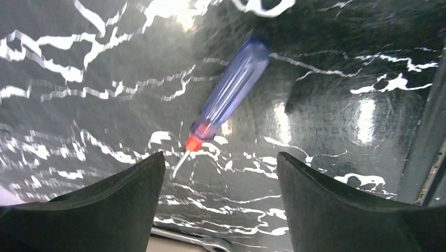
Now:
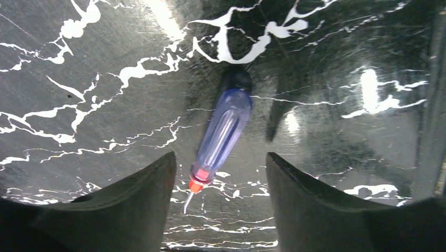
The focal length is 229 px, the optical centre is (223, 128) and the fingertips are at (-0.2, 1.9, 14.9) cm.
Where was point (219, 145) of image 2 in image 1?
[228, 98]
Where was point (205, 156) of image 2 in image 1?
[211, 109]
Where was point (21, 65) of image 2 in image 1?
out of view
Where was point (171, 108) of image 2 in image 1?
[189, 55]
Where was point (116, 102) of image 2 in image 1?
[135, 41]
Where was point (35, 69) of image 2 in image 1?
out of view
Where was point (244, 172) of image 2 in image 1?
[242, 142]
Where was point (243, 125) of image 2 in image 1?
[255, 79]
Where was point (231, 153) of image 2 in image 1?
[236, 113]
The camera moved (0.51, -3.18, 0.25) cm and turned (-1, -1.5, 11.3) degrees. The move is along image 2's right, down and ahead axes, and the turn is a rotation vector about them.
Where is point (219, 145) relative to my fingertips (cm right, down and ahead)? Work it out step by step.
In image 1: (228, 98)
Lens distortion: small
With the camera's turn undone = (228, 98) rotated by (1, 1.5, -11.3) degrees = (228, 93)
Shift in y = 93 − 145 = -52 px
Pixels from centre = 93 − 128 = -35 px
Depth = (focal length × move down − pixels from centre × move ahead) / shift = (229 × (-3.18) − (-35) × 0.25) / (-52) = (-728.22 − (-8.75)) / (-52) = -719.47 / (-52) = 13.8 cm
Right of the camera = (x − centre x) × depth / focal length = (219 − 223) × 13.8 / 229 = -0.2 cm
Down from the camera = (y − centre y) × depth / focal length = (145 − 128) × 13.8 / 229 = 1.0 cm
From the fingertips = (right, down, depth) − fingertips = (-0.2, 1.0, 13.8) − (-0.2, 1.9, 14.9) = (0.0, -0.9, -1.1) cm
Is that point where the fingertips would close? maybe
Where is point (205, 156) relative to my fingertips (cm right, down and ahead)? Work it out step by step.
In image 1: (211, 109)
Lens distortion: small
With the camera's turn undone = (211, 109) rotated by (1, 1.5, -11.3) degrees = (213, 107)
Shift in y = 107 − 156 = -49 px
Pixels from centre = 107 − 128 = -21 px
Depth = (focal length × move down − pixels from centre × move ahead) / shift = (229 × (-3.18) − (-21) × 0.25) / (-49) = (-728.22 − (-5.25)) / (-49) = -722.97 / (-49) = 14.8 cm
Right of the camera = (x − centre x) × depth / focal length = (205 − 223) × 14.8 / 229 = -1.2 cm
Down from the camera = (y − centre y) × depth / focal length = (156 − 128) × 14.8 / 229 = 1.8 cm
From the fingertips = (right, down, depth) − fingertips = (-1.2, 1.8, 14.8) − (-0.2, 1.9, 14.9) = (-1.0, -0.1, -0.1) cm
Is that point where the fingertips would close? yes
